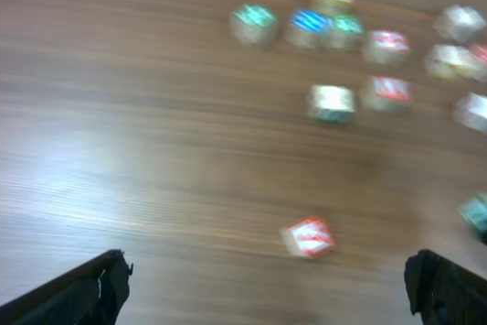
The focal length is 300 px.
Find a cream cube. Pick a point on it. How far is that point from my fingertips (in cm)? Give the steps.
Where the fingertips would meet: pixel (270, 266), depth ≈ 9.5 cm
Cream cube: pixel (331, 100), depth ≈ 34.3 cm
Forward = object depth − fingertip depth = 34.3 − 9.5 = 24.8 cm
Right of the fingertips ≈ 6.8 cm
Down from the fingertips ≈ -10.4 cm
Straight-line distance = √(forward² + right² + down²) = √(24.8² + 6.8² + (-10.4)²) = 27.7 cm
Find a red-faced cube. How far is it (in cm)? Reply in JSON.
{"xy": [386, 49], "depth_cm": 39.2}
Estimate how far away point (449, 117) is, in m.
0.399
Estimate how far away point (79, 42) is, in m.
0.353
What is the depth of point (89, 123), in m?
0.321
